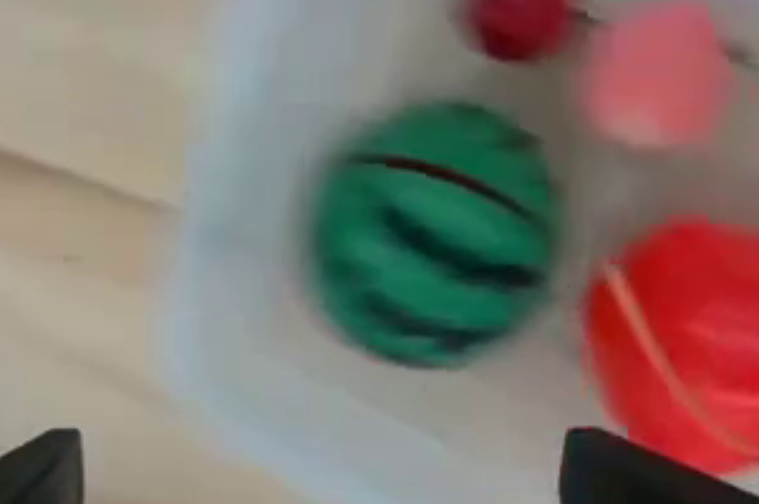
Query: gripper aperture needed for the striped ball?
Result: It measures about 52 mm.
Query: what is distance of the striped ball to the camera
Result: About 166 mm.
